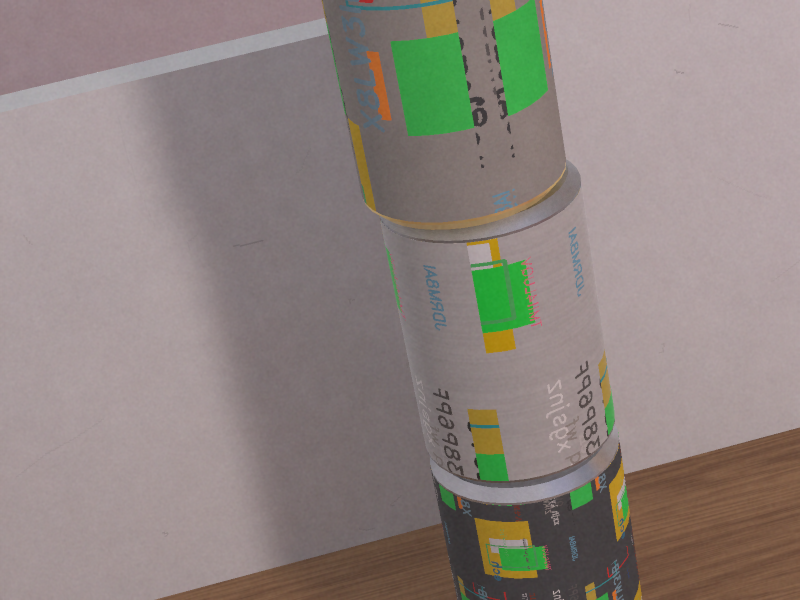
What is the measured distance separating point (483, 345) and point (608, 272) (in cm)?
18.3

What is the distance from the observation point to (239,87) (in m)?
0.757

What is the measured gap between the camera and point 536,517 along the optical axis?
69.3cm

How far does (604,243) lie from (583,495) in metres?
0.162

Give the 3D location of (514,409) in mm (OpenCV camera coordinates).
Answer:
(41, 40, 672)

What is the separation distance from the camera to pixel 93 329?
79.1 centimetres

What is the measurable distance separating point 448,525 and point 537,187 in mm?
152

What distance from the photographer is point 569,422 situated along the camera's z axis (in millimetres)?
681

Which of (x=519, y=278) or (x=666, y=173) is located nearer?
(x=519, y=278)

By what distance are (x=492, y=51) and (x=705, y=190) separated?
23.8 centimetres

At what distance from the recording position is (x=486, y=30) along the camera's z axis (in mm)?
605

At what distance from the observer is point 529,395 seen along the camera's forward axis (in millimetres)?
670

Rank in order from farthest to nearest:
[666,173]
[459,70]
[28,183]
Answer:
[666,173] → [28,183] → [459,70]

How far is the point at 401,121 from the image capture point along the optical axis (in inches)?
24.40

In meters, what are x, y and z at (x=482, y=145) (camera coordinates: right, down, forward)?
(0.028, -0.052, 0.622)

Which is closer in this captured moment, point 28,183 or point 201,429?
point 28,183

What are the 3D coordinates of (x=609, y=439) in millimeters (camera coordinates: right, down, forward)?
(80, 53, 711)

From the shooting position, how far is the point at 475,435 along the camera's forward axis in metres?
0.681

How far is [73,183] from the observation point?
0.761 m

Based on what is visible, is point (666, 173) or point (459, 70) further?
point (666, 173)

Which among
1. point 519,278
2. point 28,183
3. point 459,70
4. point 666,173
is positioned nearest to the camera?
point 459,70

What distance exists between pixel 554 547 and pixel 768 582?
13.7 cm

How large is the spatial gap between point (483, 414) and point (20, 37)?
6.885ft
